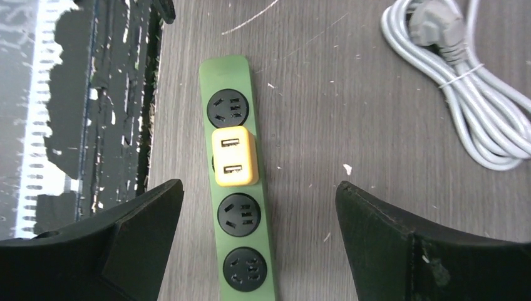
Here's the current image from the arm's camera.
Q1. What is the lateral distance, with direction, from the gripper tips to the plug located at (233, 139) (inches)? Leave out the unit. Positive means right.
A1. -0.6

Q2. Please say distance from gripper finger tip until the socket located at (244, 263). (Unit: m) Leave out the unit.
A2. 0.101

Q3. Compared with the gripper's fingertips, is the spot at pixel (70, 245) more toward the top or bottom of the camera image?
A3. bottom

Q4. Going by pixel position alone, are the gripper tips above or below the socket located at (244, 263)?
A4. above

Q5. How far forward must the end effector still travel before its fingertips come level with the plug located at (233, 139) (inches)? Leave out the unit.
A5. 1.7

